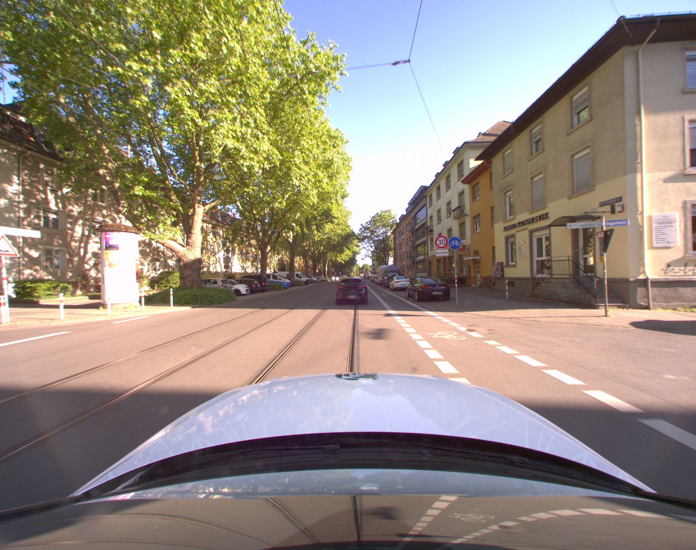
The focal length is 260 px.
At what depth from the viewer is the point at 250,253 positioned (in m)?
55.6

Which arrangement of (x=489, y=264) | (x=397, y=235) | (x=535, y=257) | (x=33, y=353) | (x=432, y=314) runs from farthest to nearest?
(x=397, y=235) > (x=489, y=264) > (x=535, y=257) > (x=432, y=314) > (x=33, y=353)

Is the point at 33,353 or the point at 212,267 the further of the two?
the point at 212,267

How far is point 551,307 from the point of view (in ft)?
33.6

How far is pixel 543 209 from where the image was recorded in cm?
1384

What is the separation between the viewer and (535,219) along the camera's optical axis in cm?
1445

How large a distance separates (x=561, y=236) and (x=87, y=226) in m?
33.5

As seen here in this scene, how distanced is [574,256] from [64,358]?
57.4 feet

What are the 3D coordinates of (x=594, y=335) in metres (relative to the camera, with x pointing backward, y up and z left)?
(-6.41, -1.50, -5.96)

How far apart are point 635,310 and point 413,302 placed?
8.64 meters

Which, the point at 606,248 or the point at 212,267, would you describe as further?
the point at 212,267

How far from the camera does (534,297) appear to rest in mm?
12940

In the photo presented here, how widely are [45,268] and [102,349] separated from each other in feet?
69.1

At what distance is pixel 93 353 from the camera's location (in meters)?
5.50

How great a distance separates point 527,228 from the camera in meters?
15.1

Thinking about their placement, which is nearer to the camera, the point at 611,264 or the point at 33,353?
the point at 33,353

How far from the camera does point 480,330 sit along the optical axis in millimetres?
7080

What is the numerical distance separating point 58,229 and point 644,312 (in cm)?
3446

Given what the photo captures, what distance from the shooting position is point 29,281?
53.7ft

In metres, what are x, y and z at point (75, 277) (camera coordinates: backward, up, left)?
(-20.77, -0.33, 22.08)

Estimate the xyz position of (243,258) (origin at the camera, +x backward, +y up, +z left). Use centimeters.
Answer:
(-5198, 295, 2183)

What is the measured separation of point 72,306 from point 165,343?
13763 mm

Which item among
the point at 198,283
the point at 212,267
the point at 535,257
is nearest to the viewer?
the point at 535,257
